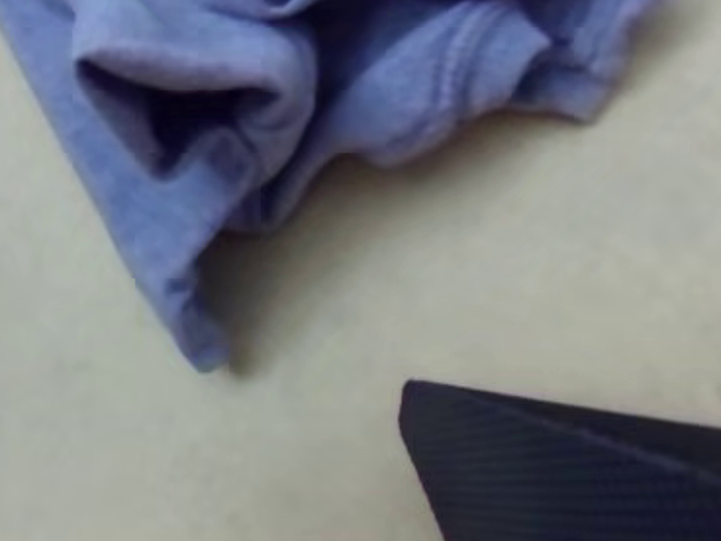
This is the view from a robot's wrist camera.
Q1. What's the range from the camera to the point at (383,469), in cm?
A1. roughly 16 cm

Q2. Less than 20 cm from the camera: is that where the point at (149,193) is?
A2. yes

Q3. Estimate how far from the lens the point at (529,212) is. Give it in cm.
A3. roughly 17 cm

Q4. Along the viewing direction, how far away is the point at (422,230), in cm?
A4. roughly 18 cm

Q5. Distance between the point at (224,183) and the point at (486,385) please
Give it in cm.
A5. roughly 8 cm

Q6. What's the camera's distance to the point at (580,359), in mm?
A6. roughly 159 mm

